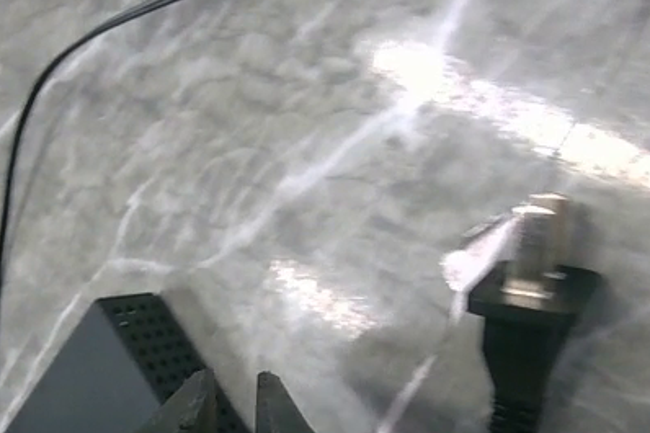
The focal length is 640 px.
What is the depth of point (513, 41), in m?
0.134
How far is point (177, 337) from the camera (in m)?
0.195
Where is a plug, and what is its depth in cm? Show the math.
Position in the image: (531, 298)
Opposite edges: (468, 308), (562, 347)
Apparent size = √((562 − 468)² + (347 − 308)²) = 102 px
Actual size ≈ 1.9 cm
Depth = focal length × actual size ÷ apparent size = 640 × 1.9 ÷ 102 = 11.9 cm
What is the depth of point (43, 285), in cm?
24.5
